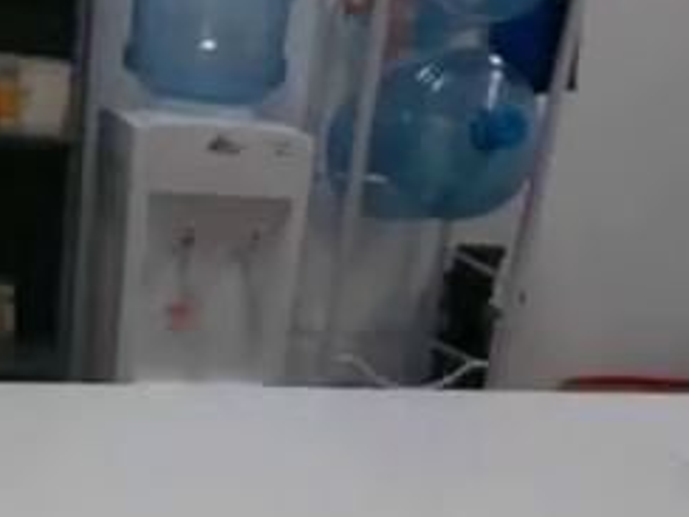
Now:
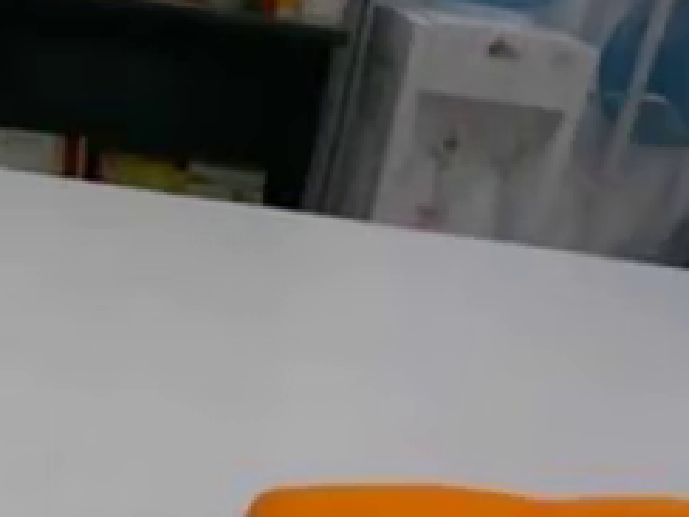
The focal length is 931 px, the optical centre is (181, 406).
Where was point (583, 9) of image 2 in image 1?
[303, 97]
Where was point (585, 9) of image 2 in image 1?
[305, 97]
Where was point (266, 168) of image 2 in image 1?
[14, 276]
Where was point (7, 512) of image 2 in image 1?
out of view
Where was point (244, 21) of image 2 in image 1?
out of view
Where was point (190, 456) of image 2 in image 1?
out of view
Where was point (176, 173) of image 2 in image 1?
out of view
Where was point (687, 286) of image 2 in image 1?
[377, 411]
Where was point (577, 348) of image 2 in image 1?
out of view
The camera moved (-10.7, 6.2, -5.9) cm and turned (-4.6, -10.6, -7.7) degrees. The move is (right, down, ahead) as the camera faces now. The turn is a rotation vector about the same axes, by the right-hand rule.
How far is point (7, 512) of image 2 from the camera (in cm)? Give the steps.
In image 1: out of view, so can't triangulate
Estimated depth ≈ 29.9 cm
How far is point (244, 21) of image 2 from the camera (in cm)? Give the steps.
In image 1: out of view, so can't triangulate
Estimated depth ≈ 149.0 cm
